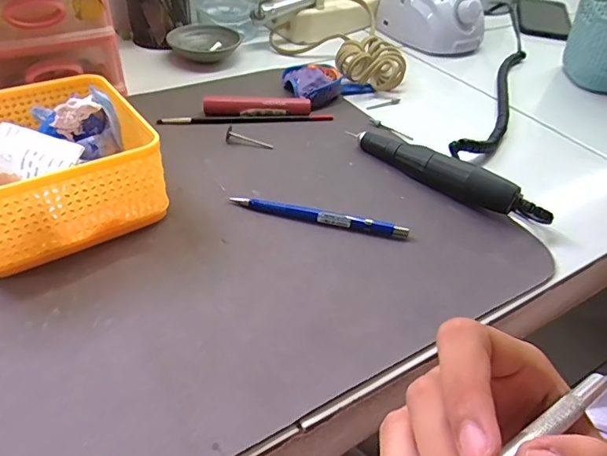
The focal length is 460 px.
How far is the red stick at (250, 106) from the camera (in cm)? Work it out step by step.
Edge pixels: (203, 105), (311, 105)
Physical size parallel to the image plane ≈ 10.9 cm
Size in the image = 311 − 203 = 108 px
Distance = focal length × physical size ÷ size in the image = 460 × 10.9 ÷ 108 = 46.4 cm
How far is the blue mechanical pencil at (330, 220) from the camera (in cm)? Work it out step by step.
Edge pixels: (229, 199), (409, 234)
Physical size parallel to the image plane ≈ 13.9 cm
Size in the image = √((409 − 229)² + (234 − 199)²) = 183 px
Distance = focal length × physical size ÷ size in the image = 460 × 13.9 ÷ 183 = 34.9 cm
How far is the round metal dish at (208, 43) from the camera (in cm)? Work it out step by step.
Edge pixels: (166, 40), (242, 40)
Physical size parallel to the image plane ≈ 9.5 cm
Size in the image = 242 − 166 = 76 px
Distance = focal length × physical size ÷ size in the image = 460 × 9.5 ÷ 76 = 57.5 cm
